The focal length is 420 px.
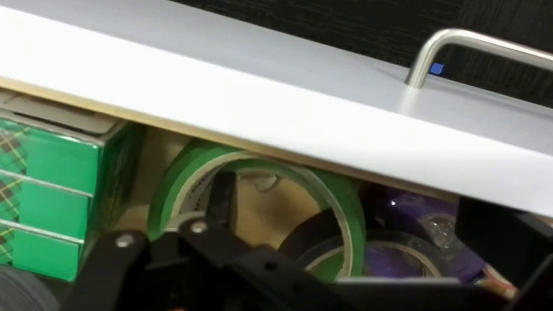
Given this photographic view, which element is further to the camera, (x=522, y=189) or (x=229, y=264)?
(x=522, y=189)

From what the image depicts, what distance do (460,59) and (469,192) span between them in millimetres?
913

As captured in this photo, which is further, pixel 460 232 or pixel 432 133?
pixel 460 232

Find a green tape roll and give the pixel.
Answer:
(353, 212)

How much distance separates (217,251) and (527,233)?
9.0 cm

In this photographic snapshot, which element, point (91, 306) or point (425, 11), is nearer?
point (91, 306)

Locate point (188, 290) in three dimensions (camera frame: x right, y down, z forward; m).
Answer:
(-0.024, 0.037, 0.116)

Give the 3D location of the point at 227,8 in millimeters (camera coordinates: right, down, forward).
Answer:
(-108, -324, 908)

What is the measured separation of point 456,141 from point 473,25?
3.006 feet

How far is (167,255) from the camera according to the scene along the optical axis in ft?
0.37

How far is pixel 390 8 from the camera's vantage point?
2.956ft

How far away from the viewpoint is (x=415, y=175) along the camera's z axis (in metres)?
0.13

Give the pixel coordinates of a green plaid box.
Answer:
(7,183)

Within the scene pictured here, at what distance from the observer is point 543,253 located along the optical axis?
0.10 m

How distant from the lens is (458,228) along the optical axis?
163 millimetres

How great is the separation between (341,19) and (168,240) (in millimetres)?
876

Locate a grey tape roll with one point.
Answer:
(30,303)

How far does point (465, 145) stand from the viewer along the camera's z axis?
0.416ft

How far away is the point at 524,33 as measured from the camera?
0.92m

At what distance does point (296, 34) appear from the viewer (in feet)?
3.04
